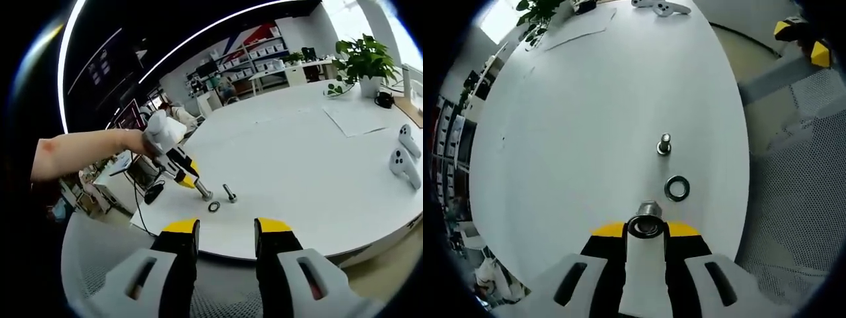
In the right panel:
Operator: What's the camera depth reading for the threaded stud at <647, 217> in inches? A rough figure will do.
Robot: 5 inches
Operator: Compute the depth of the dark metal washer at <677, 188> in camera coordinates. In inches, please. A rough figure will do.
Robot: 8 inches
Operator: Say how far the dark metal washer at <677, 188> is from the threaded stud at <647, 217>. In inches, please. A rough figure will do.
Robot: 3 inches
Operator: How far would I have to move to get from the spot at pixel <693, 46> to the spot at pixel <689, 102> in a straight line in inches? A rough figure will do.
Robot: 7 inches
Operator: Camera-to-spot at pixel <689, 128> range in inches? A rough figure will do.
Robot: 8 inches
